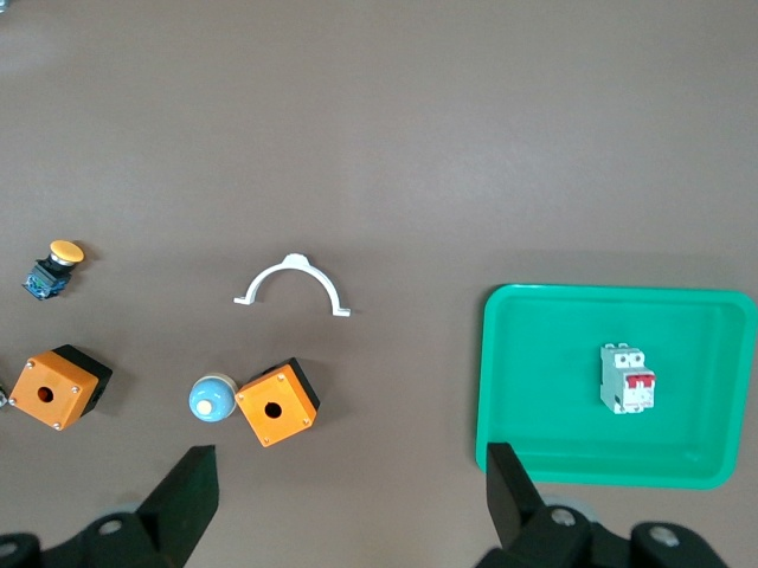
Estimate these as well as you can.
- offset to the small white curved clip, gripper frame: 3.7 inches to the left, 1.7 inches up, 17.0 inches forward
- the orange-capped switch near (x=277, y=401) distance from lens: 22.3 inches
- the orange-capped switch near (x=277, y=401) lateral position vs fingertips: 4.5 inches to the left
